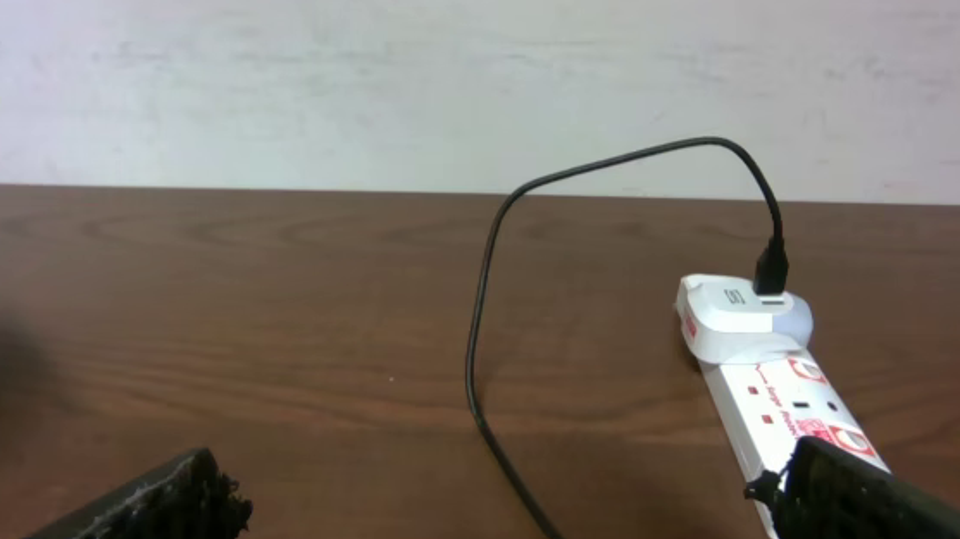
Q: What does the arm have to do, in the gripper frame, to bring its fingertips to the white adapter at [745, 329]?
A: right by 142 mm; down by 79 mm; forward by 209 mm
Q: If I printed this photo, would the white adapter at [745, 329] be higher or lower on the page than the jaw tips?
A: higher
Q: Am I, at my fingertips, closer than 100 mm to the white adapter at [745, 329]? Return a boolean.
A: false
